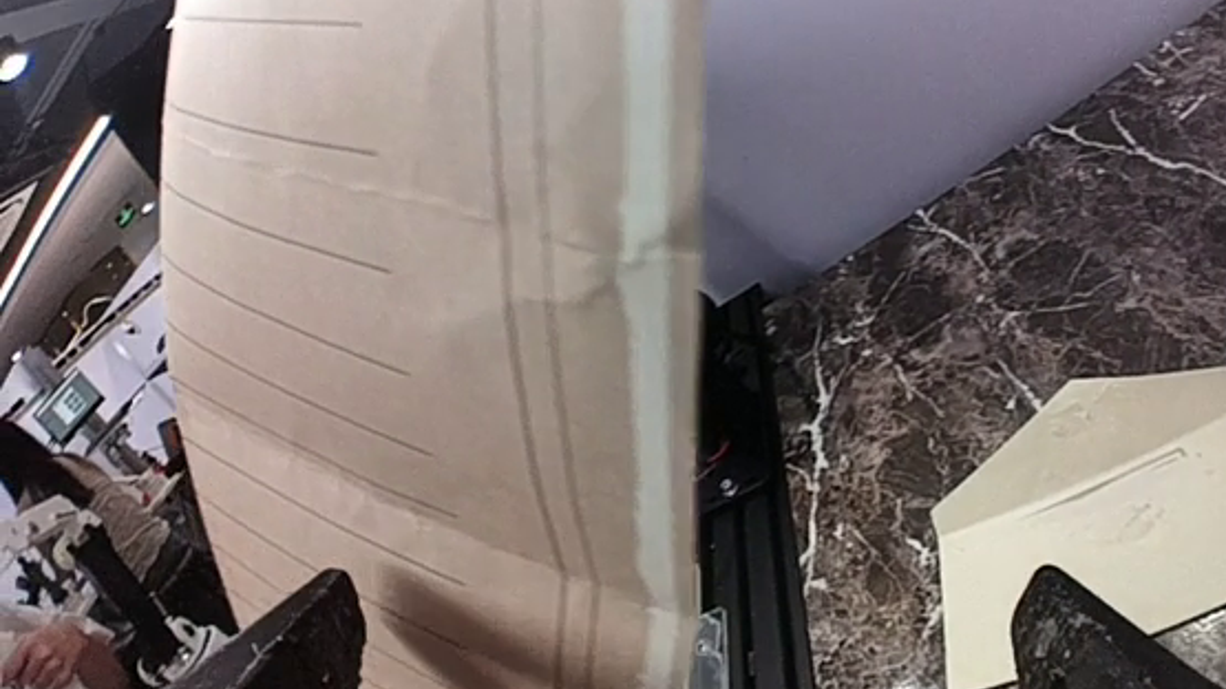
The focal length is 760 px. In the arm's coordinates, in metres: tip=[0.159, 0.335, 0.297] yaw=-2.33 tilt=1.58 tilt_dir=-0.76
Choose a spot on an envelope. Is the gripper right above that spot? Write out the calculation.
Envelope: at (1176, 489)
Going straight down, the gripper lands at: (688, 622)
Offset right in the picture ≈ 0.113 m
Offset up in the picture ≈ 0.182 m
Picture right, in the arm's axes = (cos(yaw), sin(yaw)) = (cos(-2.33), sin(-2.33)) = (-0.688, -0.725)
Picture up, in the arm's axes = (-sin(yaw), cos(yaw)) = (0.725, -0.688)
Move = offset right × picture right + offset up × picture up = 0.113 × (-0.688, -0.725) + 0.182 × (0.725, -0.688) = (0.054, -0.207) m
New position = tip + move = (0.159, 0.335) + (0.054, -0.207) = (0.213, 0.128) m
Distance to move = √(0.054² + (-0.207)²) = 0.214 m
Lined up (within 0.02 m)? 0.214 ≥ 0.02, so no
